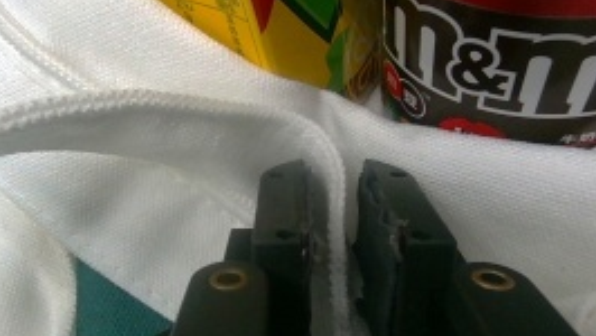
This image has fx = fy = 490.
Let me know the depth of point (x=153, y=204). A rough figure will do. 99 millimeters
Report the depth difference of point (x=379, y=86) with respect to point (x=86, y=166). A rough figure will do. 39 millimeters
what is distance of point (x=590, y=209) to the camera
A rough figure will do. 92 millimeters
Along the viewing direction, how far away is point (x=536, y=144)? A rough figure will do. 96 millimeters
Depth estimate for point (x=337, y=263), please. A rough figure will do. 88 millimeters
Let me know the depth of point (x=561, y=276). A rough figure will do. 86 millimeters
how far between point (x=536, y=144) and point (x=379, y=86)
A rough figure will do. 50 millimeters
